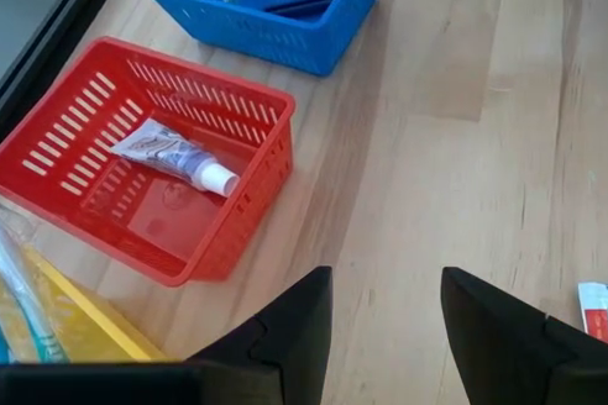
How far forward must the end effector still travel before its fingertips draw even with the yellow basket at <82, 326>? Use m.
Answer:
The yellow basket at <82, 326>: 0.075 m.
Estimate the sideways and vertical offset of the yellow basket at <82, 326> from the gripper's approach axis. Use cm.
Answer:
It's 15.0 cm left and 6.6 cm down in the gripper's frame.
